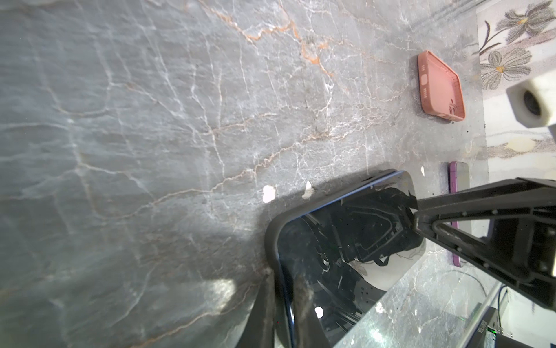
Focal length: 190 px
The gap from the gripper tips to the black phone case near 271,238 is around 0.021 m.
